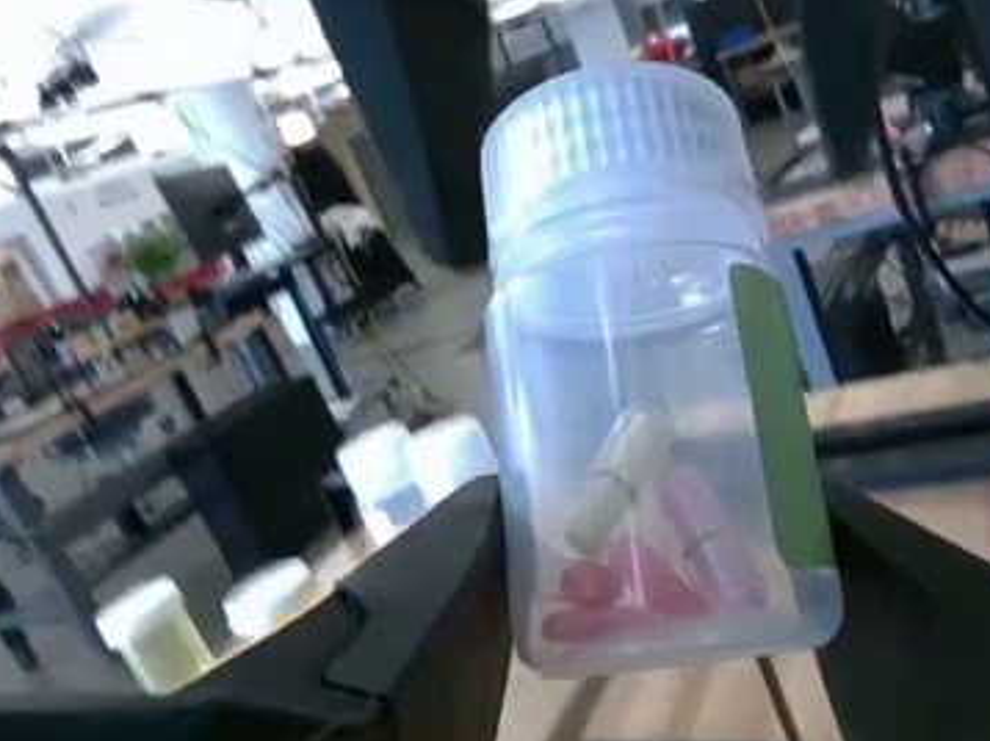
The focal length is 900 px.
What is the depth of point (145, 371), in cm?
352.0
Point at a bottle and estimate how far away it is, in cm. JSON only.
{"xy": [662, 507], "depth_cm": 9.1}
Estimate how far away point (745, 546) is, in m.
0.090
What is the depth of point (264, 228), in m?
4.623
